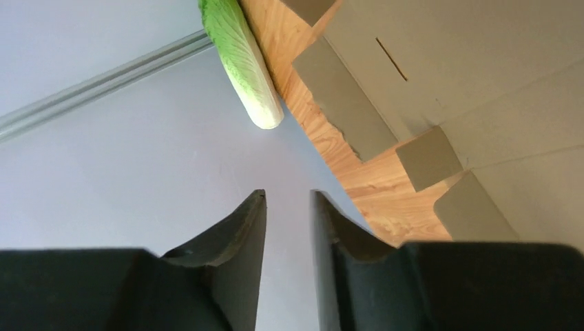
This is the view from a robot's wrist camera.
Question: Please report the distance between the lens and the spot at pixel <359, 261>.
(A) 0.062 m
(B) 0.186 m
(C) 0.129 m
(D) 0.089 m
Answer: A

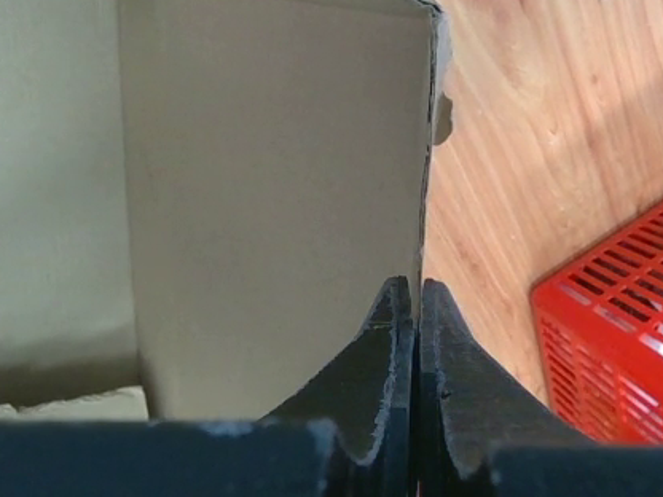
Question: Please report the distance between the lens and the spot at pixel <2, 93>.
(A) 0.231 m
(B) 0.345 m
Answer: B

